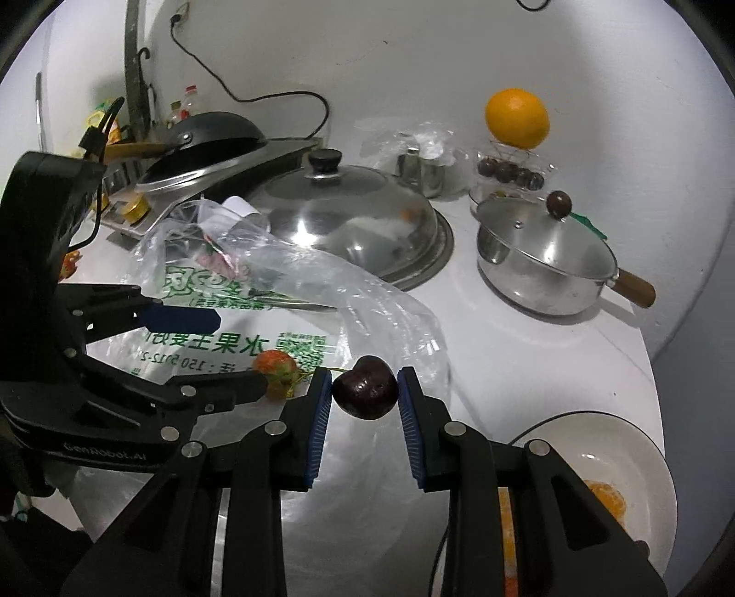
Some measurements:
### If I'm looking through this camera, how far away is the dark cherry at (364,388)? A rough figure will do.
Depth: 0.11m.

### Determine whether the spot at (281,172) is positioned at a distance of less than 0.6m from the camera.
yes

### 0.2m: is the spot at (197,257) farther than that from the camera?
yes

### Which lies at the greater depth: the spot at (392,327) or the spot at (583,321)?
The spot at (583,321) is further away.

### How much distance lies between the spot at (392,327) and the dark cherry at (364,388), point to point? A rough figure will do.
My estimate is 0.06m.

